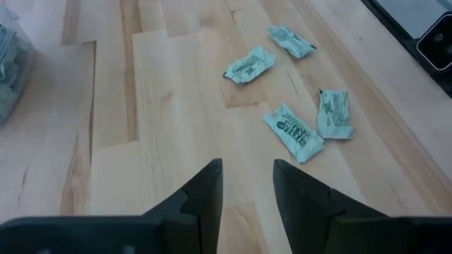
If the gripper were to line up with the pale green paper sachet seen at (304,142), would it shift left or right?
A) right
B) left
A
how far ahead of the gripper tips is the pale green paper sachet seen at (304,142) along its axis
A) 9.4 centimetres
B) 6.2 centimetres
A
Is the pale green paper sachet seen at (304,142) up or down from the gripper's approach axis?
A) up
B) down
B
